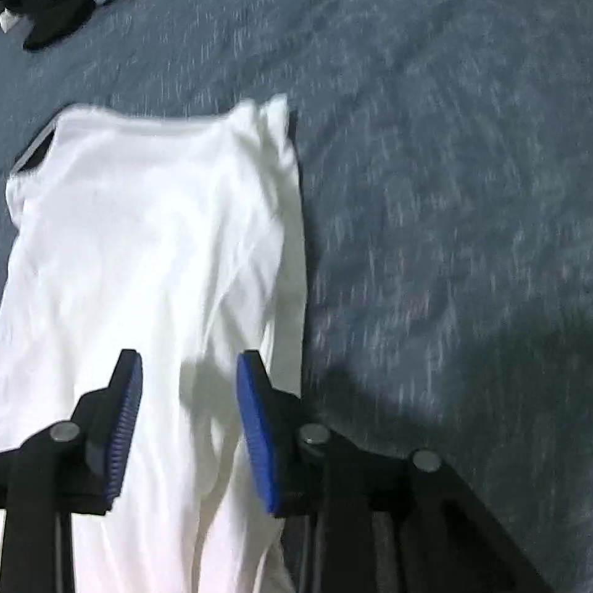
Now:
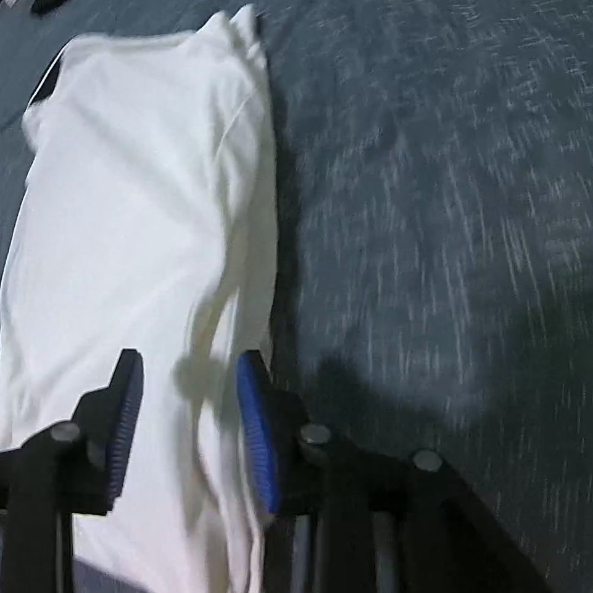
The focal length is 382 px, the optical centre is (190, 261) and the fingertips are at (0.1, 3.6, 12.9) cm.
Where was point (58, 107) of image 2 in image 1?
[47, 188]
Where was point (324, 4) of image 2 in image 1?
[373, 108]
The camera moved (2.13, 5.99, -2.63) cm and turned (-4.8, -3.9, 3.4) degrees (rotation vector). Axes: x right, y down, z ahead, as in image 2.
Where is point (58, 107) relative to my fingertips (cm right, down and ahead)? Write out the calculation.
In image 1: (47, 188)
Lens distortion: too large to triangulate
Depth by eye ≈ 27.0 cm
Right of the camera ≈ -10.4 cm
Down from the camera ≈ -12.1 cm
From the fingertips = (right, down, depth) - fingertips = (-10.4, -12.1, 27.0) - (0.1, 3.6, 12.9) = (-10.5, -15.7, 14.1) cm
Between the fingers? no
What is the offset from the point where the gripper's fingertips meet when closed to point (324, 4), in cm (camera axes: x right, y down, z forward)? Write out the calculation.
In image 1: (373, 108)
Lens distortion: too large to triangulate
Depth by eye ≈ 19.4 cm
Right of the camera ≈ 8.7 cm
Down from the camera ≈ -16.7 cm
From the fingertips = (right, down, depth) - fingertips = (8.7, -16.7, 19.4) - (0.1, 3.6, 12.9) = (8.6, -20.3, 6.5) cm
Between the fingers? no
